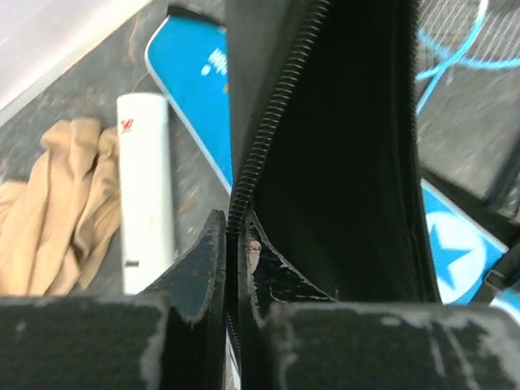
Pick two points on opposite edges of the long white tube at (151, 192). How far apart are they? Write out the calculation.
True size ≈ 6.2 cm
Edges: (121, 194), (171, 192)
Size in pixels = √((171 - 121)² + (194 - 192)²) = 50 px
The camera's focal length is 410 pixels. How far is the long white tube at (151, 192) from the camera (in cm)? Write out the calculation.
Depth = focal length · true size / size in pixels = 410 · 6.2 / 50 = 50.8 cm
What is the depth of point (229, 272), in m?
0.091
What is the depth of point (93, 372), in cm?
3.0
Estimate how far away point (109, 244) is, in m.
0.565
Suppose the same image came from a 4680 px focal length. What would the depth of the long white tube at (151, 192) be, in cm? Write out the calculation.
Depth = focal length · true size / size in pixels = 4680 · 6.2 / 50 = 580.3 cm
